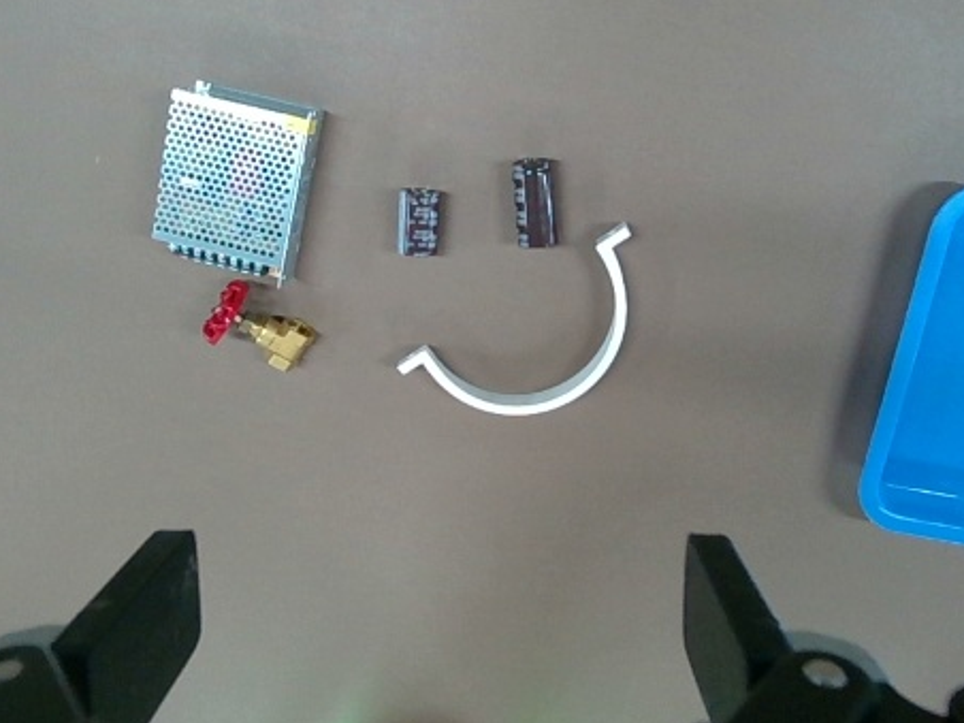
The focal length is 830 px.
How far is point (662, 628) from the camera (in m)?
0.674
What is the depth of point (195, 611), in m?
0.156
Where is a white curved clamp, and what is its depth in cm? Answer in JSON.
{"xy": [478, 397], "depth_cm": 62.4}
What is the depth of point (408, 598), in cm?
68.2
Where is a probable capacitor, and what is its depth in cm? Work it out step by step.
Location: (536, 210)
Edges: (532, 158), (537, 245)
Size in the image = sqrt((537 - 532)**2 + (245 - 158)**2) = 87 px
Physical size ~ 6.2 cm
Depth = focal length * physical size / size in the image = 830 * 6.2 / 87 = 59.1 cm
